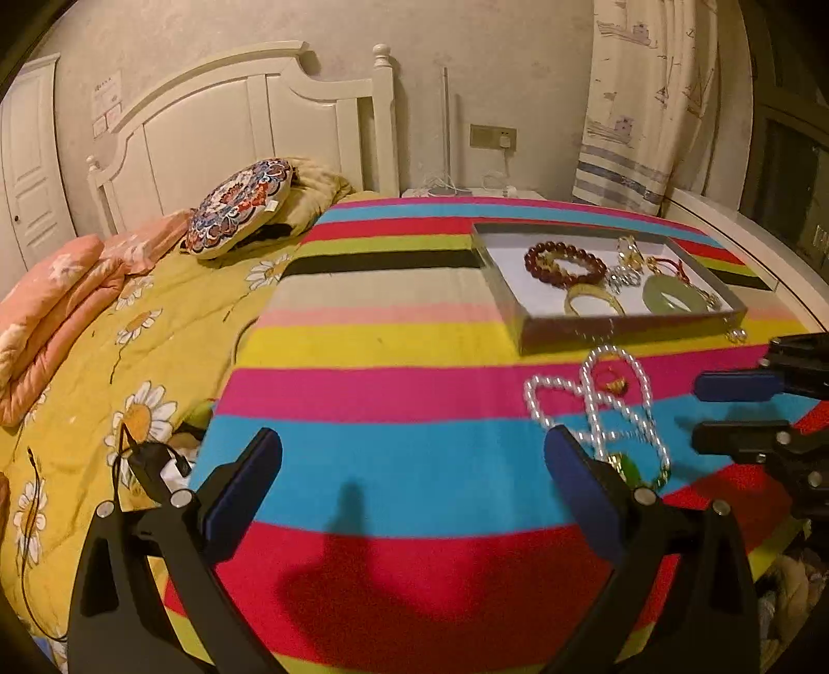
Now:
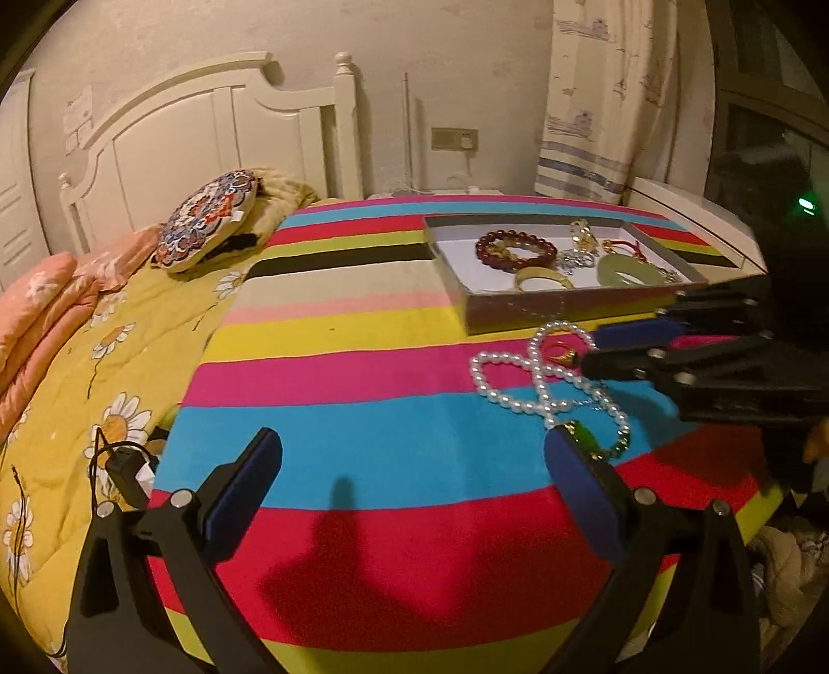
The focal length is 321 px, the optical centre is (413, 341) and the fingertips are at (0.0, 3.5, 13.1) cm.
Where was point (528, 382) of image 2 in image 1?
[580, 410]
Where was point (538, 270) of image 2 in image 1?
[586, 287]
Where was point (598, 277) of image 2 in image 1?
[643, 297]
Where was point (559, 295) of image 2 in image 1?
[611, 319]
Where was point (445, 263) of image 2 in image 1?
[499, 276]
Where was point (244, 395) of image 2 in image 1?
[287, 407]
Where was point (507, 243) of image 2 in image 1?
[555, 255]
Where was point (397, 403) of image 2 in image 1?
[449, 427]
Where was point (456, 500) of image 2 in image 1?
[500, 531]
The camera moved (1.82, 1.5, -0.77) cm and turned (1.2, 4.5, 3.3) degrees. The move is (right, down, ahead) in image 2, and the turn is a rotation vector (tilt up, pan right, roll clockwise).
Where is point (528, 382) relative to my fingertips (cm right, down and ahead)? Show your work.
In image 1: (580, 410)
Lens distortion: too large to triangulate
Depth by eye ≈ 18.7 cm
Right of the camera ≈ 7.0 cm
Down from the camera ≈ 2.5 cm
From the fingertips = (right, down, depth) - fingertips = (7.0, 2.5, 18.7) - (0.0, 3.5, 13.1) = (7.0, -1.0, 5.6) cm
If I closed now, would that point be between the fingertips? no
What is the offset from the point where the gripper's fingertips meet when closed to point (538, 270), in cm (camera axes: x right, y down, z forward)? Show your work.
In image 1: (586, 287)
Lens distortion: too large to triangulate
Depth by eye ≈ 27.4 cm
Right of the camera ≈ 11.4 cm
Down from the camera ≈ -6.5 cm
From the fingertips = (right, down, depth) - fingertips = (11.4, -6.5, 27.4) - (0.0, 3.5, 13.1) = (11.4, -10.0, 14.3) cm
If I closed now, would that point be between the fingertips? no
